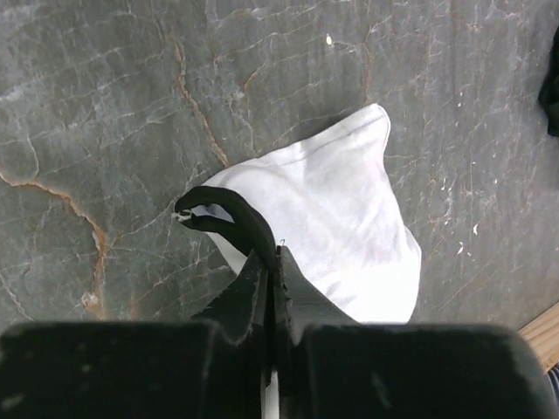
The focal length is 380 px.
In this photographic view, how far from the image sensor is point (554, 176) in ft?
1.35

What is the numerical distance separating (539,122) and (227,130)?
0.33 metres

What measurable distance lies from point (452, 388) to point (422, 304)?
0.30 meters

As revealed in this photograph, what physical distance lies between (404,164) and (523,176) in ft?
0.63

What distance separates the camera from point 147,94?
0.14 meters

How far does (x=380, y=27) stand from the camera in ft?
0.68

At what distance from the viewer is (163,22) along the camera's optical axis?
5.54 inches

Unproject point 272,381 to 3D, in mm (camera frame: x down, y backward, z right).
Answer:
(41, -88, -2)

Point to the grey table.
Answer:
(39,105)

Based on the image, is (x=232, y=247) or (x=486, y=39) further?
(x=486, y=39)

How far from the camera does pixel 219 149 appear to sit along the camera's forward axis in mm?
167

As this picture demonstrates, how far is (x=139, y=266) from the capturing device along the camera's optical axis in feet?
0.52

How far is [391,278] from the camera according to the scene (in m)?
0.21

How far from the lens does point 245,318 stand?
7.9 centimetres

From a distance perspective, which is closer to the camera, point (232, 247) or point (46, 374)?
point (46, 374)

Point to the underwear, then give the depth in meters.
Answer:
(327, 219), 0.189 meters

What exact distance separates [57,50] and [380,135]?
0.15m

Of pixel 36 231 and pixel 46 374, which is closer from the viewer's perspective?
pixel 46 374

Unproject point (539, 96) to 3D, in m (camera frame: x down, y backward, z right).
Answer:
(-0.102, -0.340, 0.234)
